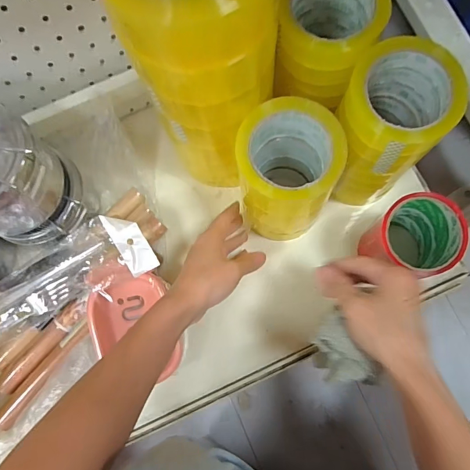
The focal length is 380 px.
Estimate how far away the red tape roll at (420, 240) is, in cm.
45.1
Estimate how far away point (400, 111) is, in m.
0.39
